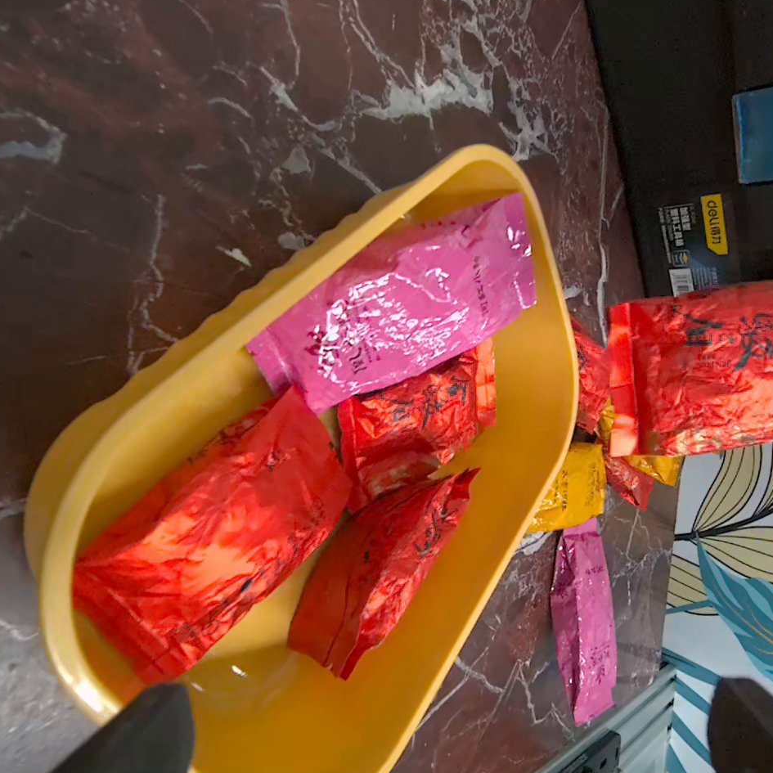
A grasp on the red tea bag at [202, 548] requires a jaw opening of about 5.4 centimetres.
